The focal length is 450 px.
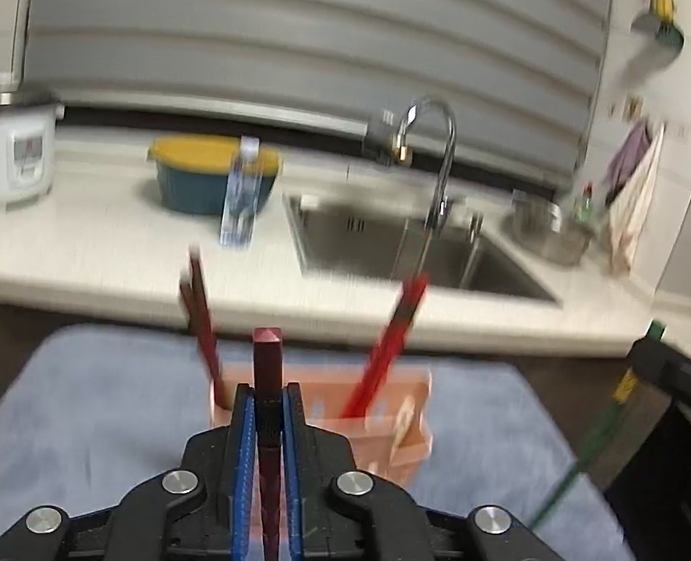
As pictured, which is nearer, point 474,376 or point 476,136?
point 474,376

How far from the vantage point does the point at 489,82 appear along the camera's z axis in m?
1.14

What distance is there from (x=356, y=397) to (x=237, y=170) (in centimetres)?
48.0

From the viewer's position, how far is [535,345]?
0.75m

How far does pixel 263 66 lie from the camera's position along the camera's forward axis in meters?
1.00

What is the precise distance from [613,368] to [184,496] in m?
1.05

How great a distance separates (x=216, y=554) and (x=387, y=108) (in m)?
1.18

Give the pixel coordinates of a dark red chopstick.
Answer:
[269, 505]

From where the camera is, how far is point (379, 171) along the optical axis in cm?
121.6

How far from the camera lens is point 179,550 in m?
0.06

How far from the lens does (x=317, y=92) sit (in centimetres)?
106.2

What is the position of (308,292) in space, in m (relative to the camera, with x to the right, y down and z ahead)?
(-0.055, 0.017, 0.669)

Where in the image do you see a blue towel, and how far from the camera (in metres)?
(93, 447), 0.372 metres

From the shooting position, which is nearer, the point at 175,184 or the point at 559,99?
the point at 175,184

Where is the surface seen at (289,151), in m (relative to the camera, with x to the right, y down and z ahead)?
(-0.144, -0.345, 1.152)

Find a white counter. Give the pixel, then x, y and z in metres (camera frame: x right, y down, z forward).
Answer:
[93,245], at (-0.402, -0.058, 0.633)

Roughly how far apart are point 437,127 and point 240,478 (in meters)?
1.22

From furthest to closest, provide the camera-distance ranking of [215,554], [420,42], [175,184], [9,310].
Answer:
[420,42] > [175,184] > [9,310] > [215,554]

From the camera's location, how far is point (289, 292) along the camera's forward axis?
0.65 m

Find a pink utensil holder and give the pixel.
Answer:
(401,433)

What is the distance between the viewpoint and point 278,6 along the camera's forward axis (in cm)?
93.4
